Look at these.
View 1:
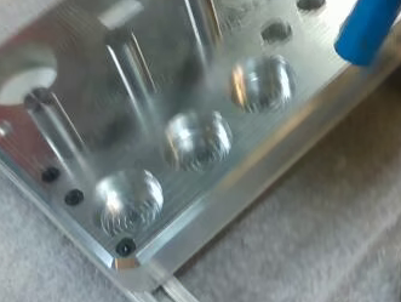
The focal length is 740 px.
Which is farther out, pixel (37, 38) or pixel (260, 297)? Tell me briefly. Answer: Pixel (37, 38) lies farther out.
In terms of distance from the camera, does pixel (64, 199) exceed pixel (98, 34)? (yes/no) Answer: no
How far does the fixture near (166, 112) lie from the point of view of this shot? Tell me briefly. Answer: Estimated at 413 mm.
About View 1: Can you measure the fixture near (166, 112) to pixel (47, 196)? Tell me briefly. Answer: 78 mm
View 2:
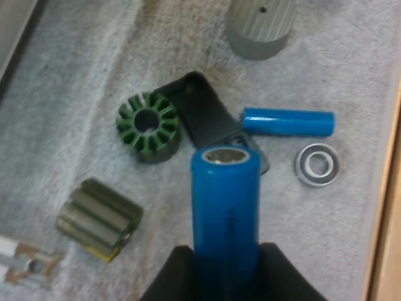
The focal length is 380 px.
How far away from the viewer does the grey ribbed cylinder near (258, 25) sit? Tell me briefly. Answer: It's roughly 263 mm from the lens.
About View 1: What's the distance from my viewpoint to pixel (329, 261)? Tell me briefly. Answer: Close to 403 mm.
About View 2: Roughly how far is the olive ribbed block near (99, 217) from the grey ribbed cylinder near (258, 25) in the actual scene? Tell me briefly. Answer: Roughly 164 mm in a straight line.
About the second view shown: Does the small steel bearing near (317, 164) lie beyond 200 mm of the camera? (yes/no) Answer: yes
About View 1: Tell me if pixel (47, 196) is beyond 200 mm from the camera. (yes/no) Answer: yes
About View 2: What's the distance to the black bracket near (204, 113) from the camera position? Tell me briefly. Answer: Its depth is about 262 mm.
